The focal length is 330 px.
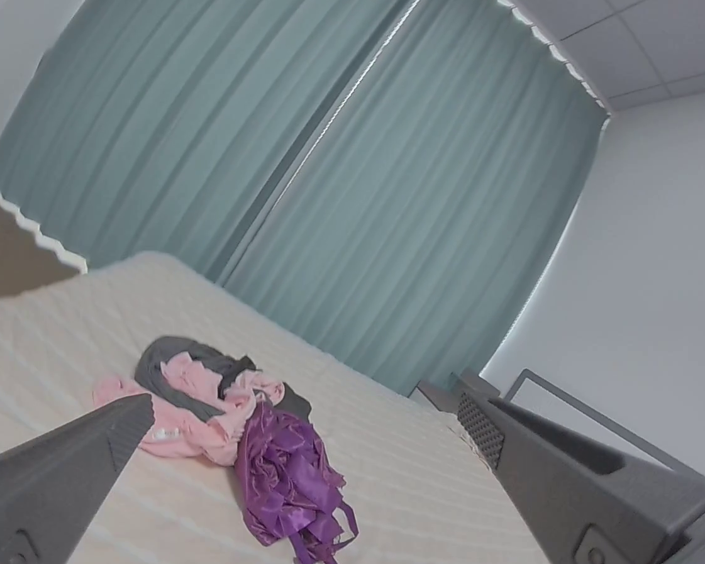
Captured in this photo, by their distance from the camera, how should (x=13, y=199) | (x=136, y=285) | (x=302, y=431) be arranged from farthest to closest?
(x=13, y=199) > (x=136, y=285) > (x=302, y=431)

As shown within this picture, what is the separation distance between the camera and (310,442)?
57.2cm

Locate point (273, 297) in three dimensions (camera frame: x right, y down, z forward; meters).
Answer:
(-0.405, 0.086, 1.665)

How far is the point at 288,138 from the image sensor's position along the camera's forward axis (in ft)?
4.945

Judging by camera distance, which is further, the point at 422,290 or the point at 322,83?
the point at 422,290

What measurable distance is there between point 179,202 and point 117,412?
5.401ft

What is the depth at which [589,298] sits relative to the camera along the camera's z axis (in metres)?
1.692

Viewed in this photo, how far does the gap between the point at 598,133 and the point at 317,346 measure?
8.365ft

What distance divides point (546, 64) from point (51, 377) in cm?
286.7

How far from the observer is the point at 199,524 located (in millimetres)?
357

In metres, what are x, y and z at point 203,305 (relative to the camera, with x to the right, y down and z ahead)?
(-0.520, 0.091, 1.074)

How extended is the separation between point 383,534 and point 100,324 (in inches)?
28.20

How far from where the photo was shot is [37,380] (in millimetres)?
341

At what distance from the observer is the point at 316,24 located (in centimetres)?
140.0

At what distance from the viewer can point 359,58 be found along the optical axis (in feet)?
4.923

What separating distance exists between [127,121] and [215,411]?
5.161 ft

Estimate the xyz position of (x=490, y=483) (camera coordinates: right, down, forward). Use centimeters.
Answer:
(54.0, 77.5, 112.9)

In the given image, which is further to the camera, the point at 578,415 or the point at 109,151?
the point at 578,415

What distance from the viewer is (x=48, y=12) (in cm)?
83.4

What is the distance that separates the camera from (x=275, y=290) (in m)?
1.659

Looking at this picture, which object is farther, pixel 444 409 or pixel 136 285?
pixel 444 409

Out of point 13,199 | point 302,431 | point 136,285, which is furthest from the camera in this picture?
point 13,199

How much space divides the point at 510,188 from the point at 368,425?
5.339 ft
